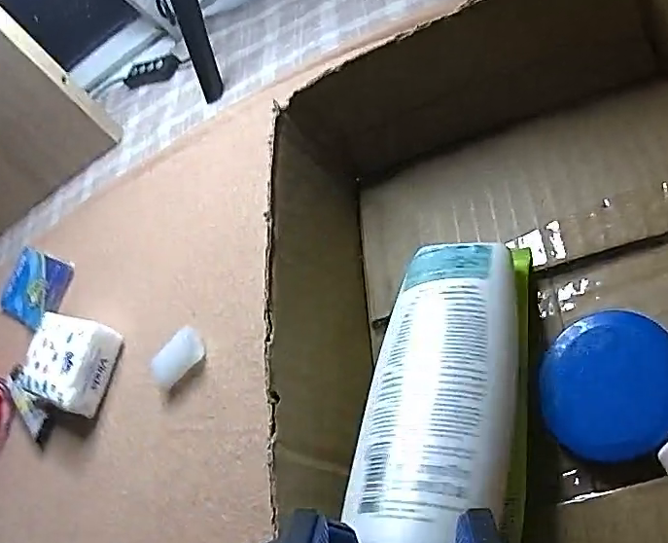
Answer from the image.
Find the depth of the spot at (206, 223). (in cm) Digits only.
35.1
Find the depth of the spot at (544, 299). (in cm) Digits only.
21.0
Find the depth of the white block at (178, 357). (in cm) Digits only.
29.7
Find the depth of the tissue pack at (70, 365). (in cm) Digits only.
32.7
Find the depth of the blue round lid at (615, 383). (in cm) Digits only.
16.9
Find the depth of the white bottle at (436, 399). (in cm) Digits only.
16.6
